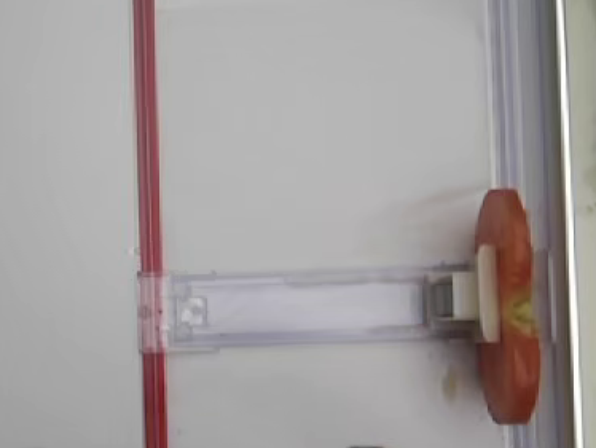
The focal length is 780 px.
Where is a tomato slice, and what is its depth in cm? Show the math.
Pixel: (507, 362)
Edges: (505, 190), (511, 422)
Span in pixels = √((511 − 505)² + (422 − 190)²) = 232 px
Physical span ≈ 9.1 cm
Depth = focal length × physical span / span in pixels = 780 × 9.1 / 232 = 30.6 cm
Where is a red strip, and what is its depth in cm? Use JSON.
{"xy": [150, 219], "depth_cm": 37.3}
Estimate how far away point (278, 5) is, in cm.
36.9
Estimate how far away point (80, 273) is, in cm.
37.5
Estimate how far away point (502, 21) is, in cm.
36.1
